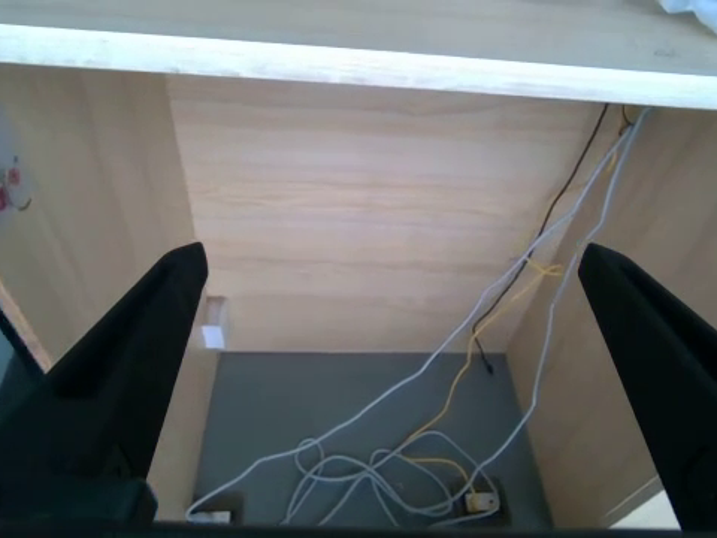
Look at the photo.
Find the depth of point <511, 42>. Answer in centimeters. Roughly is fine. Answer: 27 cm or so.
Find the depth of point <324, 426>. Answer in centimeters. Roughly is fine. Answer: 106 cm or so.
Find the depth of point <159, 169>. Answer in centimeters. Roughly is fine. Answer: 70 cm or so.
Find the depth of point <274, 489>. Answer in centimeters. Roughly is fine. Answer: 97 cm or so.
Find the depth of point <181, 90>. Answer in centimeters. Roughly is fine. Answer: 71 cm or so.
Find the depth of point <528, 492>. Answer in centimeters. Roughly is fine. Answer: 102 cm or so.
